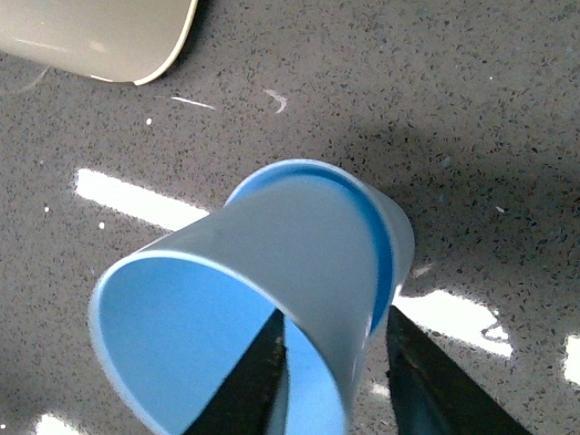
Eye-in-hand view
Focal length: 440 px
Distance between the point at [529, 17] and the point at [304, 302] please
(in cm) 18.4cm
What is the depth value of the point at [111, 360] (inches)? 4.9in
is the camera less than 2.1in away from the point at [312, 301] nope
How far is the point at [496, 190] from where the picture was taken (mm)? 210mm
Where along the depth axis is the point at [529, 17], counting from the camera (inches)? 7.9in
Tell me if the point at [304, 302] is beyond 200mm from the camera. nope
